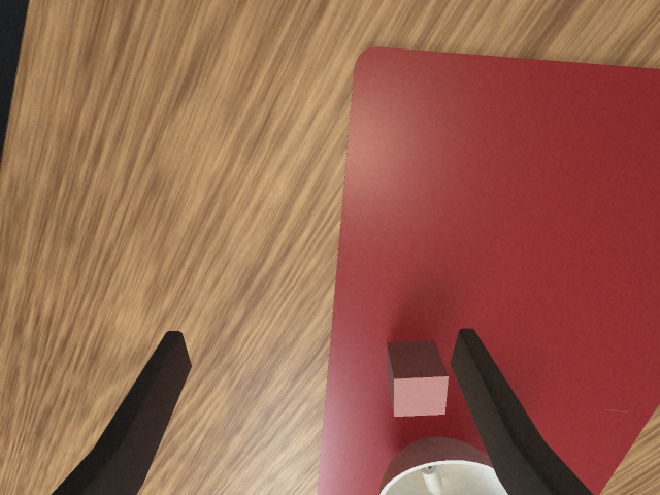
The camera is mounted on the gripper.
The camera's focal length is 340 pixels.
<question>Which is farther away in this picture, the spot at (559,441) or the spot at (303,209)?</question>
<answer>It would be the spot at (559,441).</answer>
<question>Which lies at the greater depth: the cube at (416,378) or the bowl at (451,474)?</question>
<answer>The farther one is the bowl.</answer>
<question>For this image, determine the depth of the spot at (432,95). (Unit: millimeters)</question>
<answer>Its depth is about 145 mm.</answer>
